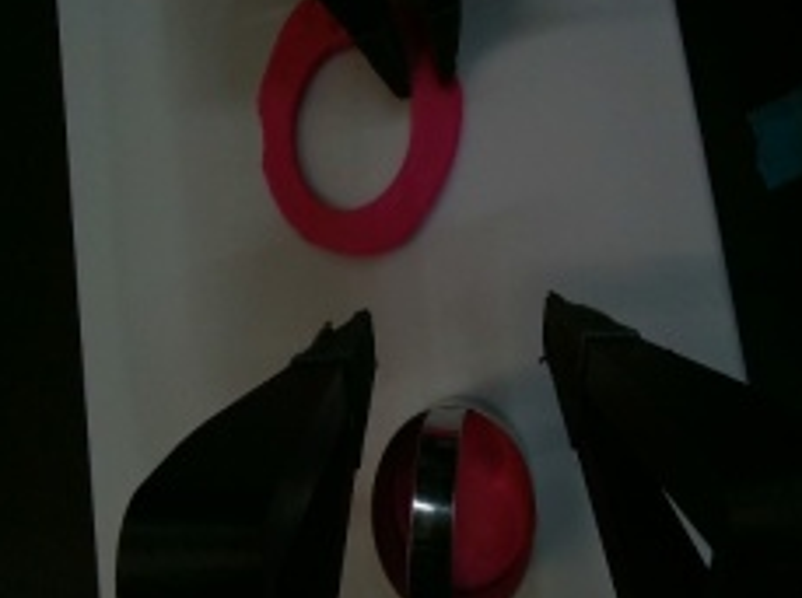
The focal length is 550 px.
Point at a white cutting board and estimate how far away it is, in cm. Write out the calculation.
Pixel: (579, 173)
Edges: (82, 283), (714, 238)
Apparent size = √((714 − 82)² + (283 − 238)²) = 634 px
Real size ≈ 24.8 cm
Distance = focal length × real size / apparent size = 550 × 24.8 / 634 = 21.5 cm
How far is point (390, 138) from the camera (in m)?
0.211
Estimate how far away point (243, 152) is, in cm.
22.1
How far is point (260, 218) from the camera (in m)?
0.218
